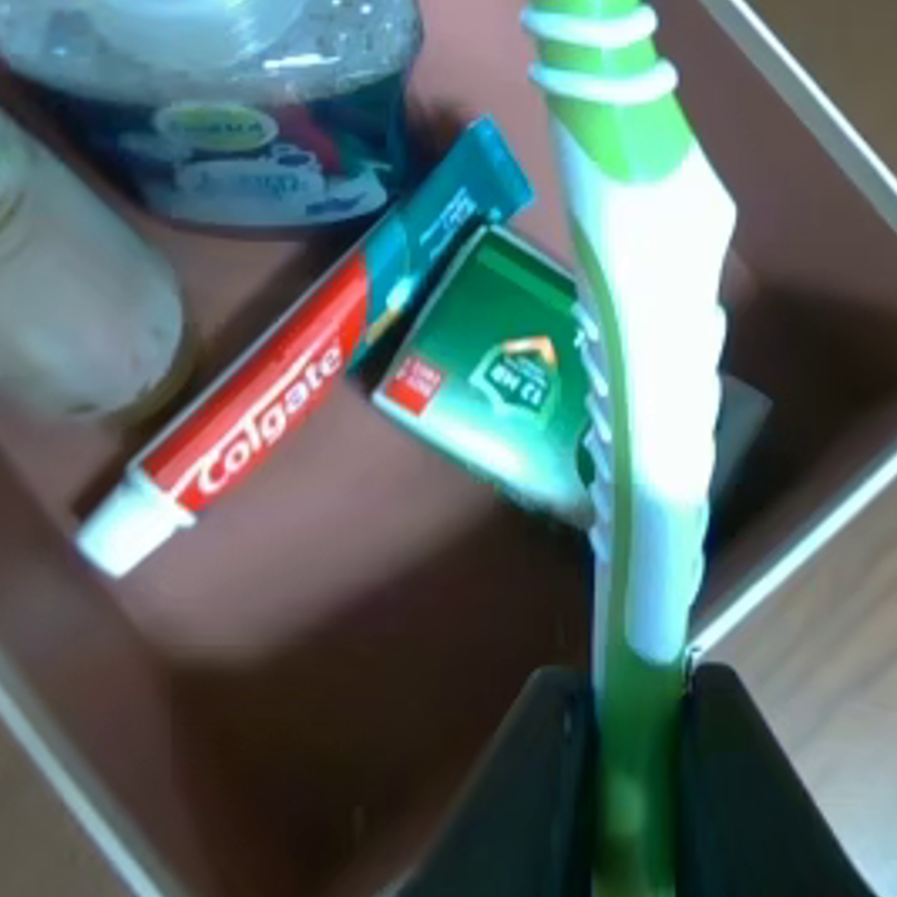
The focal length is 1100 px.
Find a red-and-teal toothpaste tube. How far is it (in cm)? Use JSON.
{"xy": [209, 451], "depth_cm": 26.2}
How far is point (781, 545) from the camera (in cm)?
22.0
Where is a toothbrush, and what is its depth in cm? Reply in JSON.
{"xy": [643, 186], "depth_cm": 7.7}
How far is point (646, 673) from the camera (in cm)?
8.9
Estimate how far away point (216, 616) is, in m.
0.274
